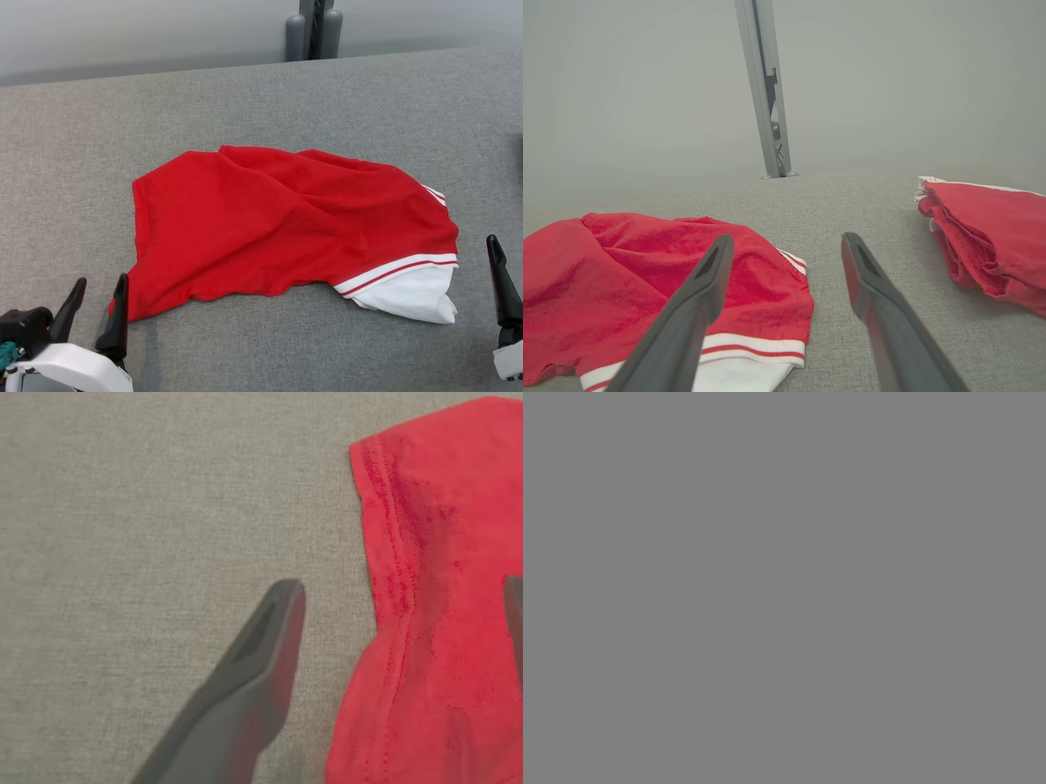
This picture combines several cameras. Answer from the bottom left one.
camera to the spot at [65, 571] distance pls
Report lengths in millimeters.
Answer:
219 millimeters
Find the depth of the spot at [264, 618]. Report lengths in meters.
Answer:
0.096 meters
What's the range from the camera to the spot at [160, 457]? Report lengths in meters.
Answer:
0.260 meters
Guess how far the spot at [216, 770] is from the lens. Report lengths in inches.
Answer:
2.8 inches
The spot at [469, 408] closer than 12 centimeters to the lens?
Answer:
no
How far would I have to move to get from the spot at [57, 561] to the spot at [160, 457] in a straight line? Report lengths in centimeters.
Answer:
7.1 centimeters
